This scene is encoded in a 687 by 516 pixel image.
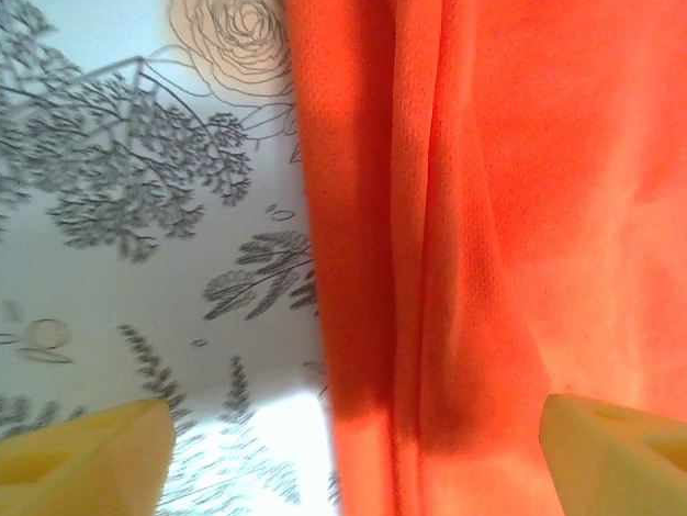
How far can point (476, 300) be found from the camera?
0.390ft

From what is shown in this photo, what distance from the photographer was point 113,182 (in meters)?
0.101

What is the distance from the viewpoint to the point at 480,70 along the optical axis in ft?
0.410

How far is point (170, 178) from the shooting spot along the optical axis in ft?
0.343

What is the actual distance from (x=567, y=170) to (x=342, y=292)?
8.5 centimetres

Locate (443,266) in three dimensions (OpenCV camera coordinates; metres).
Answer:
(0.026, 0.002, 0.112)

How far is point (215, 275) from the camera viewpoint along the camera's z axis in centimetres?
11.0

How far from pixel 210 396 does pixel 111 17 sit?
9.4 cm

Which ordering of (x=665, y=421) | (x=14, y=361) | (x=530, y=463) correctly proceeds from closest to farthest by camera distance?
(x=665, y=421) < (x=14, y=361) < (x=530, y=463)

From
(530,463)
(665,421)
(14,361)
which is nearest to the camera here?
(665,421)

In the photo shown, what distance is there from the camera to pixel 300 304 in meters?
0.118

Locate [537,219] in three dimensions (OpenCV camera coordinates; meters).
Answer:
(0.061, -0.012, 0.134)

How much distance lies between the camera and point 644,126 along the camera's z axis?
0.150 meters

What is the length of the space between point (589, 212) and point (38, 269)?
158mm

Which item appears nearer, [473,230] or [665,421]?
[665,421]

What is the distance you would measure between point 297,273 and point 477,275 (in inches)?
1.97

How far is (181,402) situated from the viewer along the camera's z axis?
0.109 meters

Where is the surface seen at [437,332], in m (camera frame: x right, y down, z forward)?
(0.025, 0.019, 0.112)

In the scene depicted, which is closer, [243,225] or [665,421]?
[665,421]

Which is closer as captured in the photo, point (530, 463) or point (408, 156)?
point (408, 156)

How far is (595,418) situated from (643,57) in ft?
0.447

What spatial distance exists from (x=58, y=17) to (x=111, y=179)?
0.036 meters

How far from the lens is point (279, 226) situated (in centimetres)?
11.4
